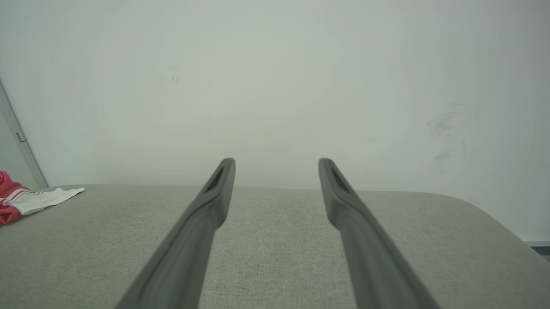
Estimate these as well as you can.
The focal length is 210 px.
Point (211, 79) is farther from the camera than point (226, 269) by 0.309 meters.
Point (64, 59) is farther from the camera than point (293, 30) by 0.090 meters.
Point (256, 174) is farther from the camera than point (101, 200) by 0.200 meters.
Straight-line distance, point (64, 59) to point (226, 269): 0.801 meters.
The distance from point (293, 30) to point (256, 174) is 0.410 meters.
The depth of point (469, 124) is 0.538 meters.
